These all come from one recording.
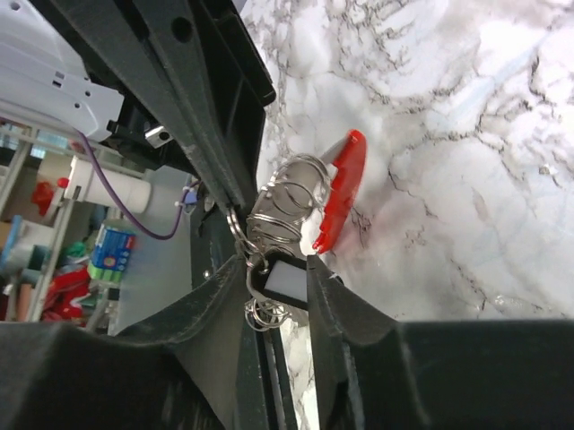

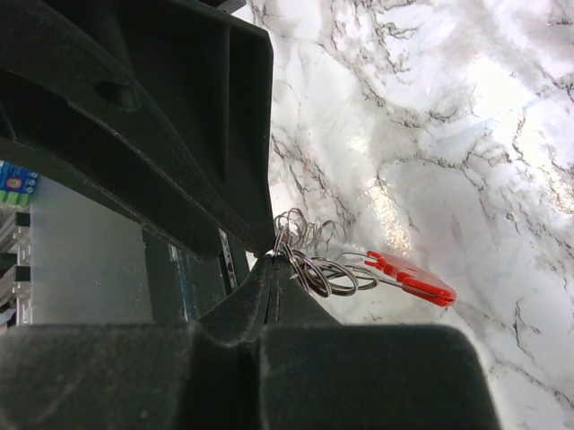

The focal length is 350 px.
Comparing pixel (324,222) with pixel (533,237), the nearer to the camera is pixel (533,237).
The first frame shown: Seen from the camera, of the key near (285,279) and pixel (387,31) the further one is pixel (387,31).
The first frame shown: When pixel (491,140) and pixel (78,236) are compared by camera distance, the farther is pixel (78,236).
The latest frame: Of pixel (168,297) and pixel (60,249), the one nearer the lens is pixel (168,297).
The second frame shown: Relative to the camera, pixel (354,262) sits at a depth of 27 cm.
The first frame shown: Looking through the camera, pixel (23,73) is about 35 cm away.
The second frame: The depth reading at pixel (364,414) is 3 cm.
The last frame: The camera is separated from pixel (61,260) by 60 cm.
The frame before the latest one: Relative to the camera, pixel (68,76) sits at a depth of 38 cm.
